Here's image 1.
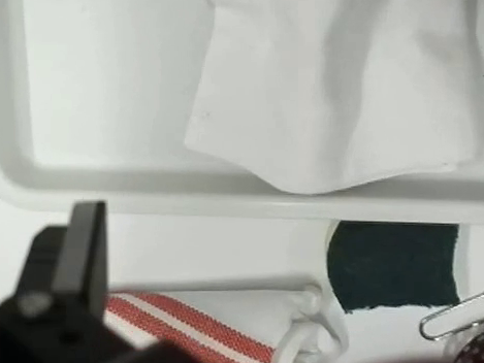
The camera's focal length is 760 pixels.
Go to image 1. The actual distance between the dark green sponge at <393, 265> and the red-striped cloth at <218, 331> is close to 10.3 cm.
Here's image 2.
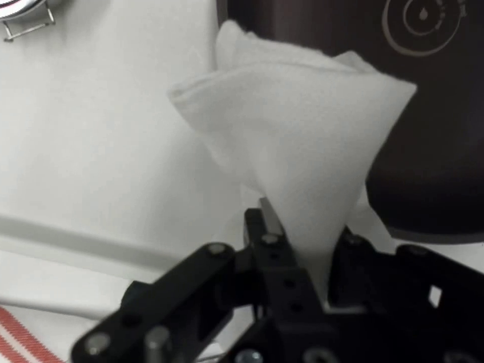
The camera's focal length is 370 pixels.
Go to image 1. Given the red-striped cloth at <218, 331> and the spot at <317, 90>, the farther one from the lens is the red-striped cloth at <218, 331>.
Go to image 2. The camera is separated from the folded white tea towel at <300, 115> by 14.1 cm.
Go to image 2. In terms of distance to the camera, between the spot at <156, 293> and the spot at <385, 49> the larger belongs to the spot at <385, 49>.
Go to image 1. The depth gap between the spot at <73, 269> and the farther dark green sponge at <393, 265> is 29.5 cm.
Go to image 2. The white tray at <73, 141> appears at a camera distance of 28.7 cm.
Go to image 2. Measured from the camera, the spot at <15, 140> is 28.4 cm away.
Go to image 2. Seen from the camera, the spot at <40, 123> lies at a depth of 28.3 cm.
